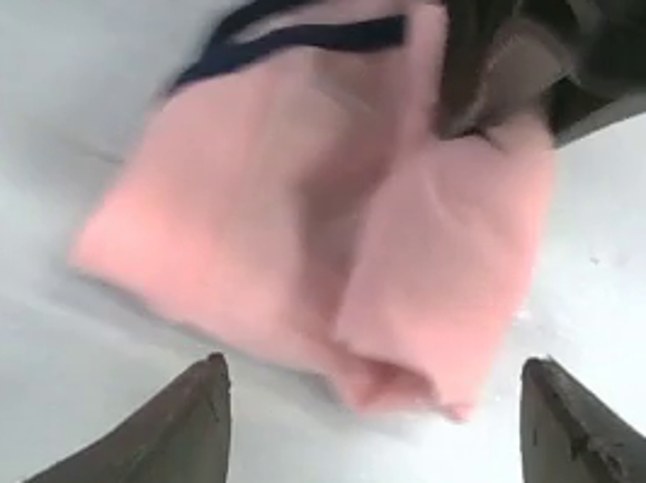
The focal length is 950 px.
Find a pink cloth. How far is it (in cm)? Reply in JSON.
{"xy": [292, 217], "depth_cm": 21.7}
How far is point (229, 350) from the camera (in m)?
0.23
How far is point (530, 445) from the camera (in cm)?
13.9
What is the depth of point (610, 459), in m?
0.10
